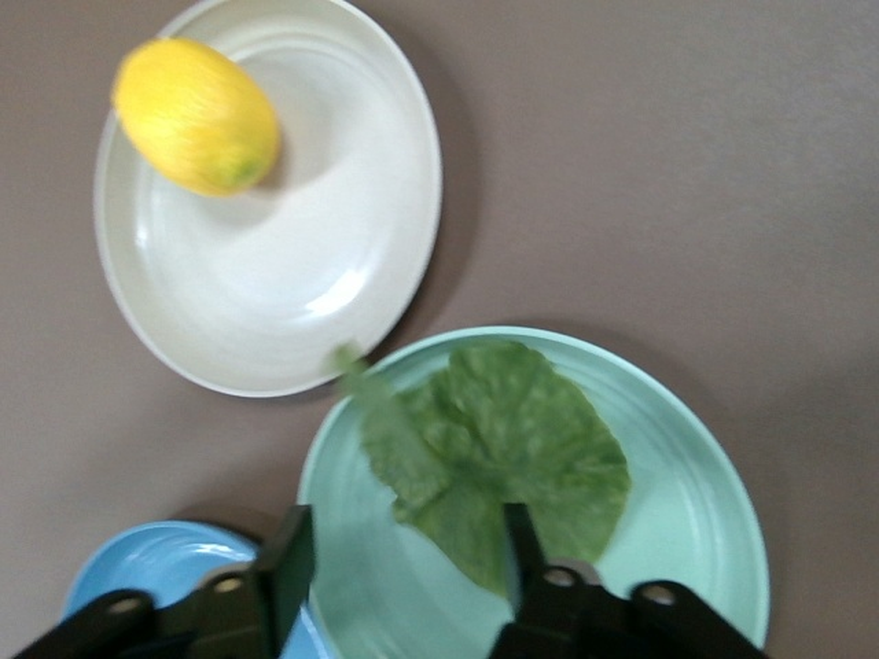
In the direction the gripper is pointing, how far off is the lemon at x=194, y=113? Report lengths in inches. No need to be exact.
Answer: ~3 in.
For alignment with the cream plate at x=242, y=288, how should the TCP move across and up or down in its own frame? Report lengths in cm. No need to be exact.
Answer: Left by 10 cm / up by 7 cm.
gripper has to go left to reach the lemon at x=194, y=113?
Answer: Yes.
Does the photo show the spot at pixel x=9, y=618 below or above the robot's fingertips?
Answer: Below.
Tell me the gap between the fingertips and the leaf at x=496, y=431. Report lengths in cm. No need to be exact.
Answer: ~7 cm.
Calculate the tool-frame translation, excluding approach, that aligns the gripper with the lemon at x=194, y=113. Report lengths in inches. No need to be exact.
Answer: Left by 4 in / up by 6 in.
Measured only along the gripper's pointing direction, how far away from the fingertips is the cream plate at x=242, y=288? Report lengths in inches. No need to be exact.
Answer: ~5 in.
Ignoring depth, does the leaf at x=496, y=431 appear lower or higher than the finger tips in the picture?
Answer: Higher.
